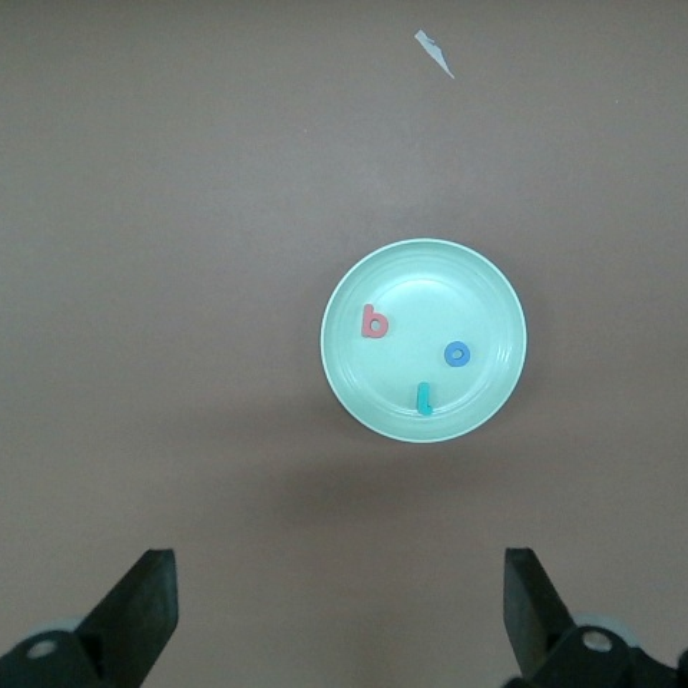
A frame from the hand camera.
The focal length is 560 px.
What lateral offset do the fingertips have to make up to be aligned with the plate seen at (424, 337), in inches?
right 2.2 in

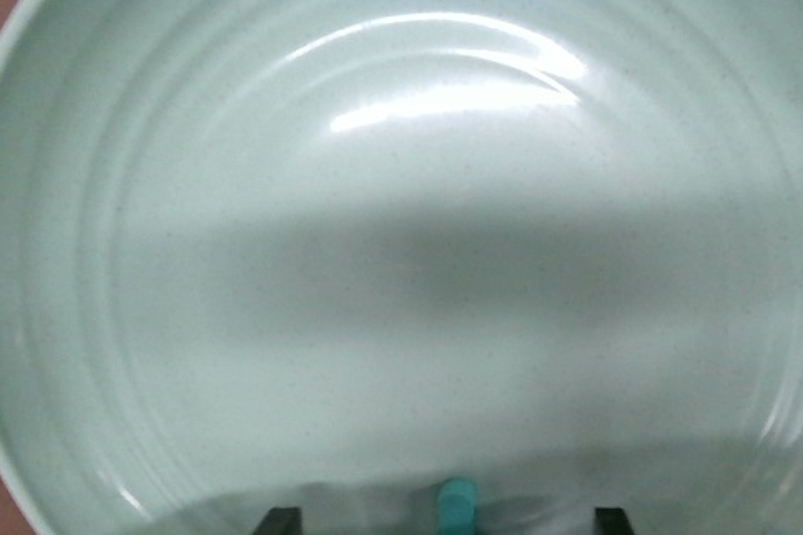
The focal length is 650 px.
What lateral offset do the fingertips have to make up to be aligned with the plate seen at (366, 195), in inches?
left 0.7 in

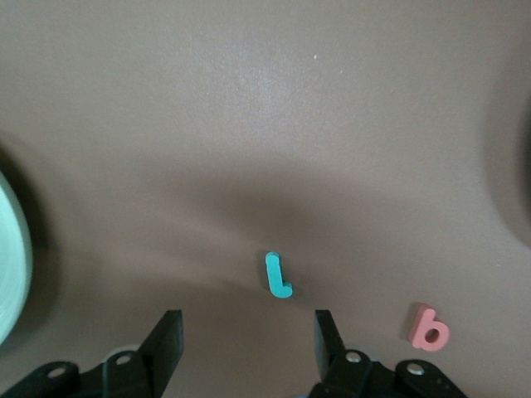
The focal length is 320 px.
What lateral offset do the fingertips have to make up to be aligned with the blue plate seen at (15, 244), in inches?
left 5.8 in

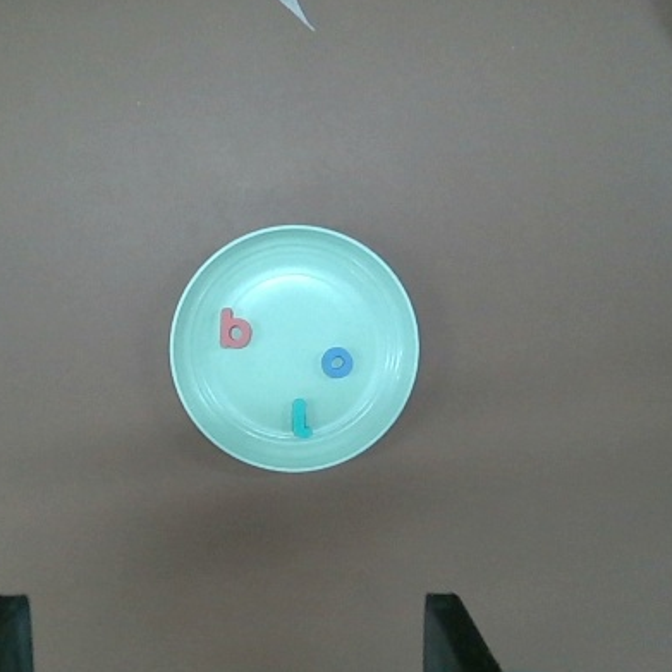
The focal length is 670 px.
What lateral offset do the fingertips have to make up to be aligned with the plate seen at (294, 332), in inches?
right 1.1 in

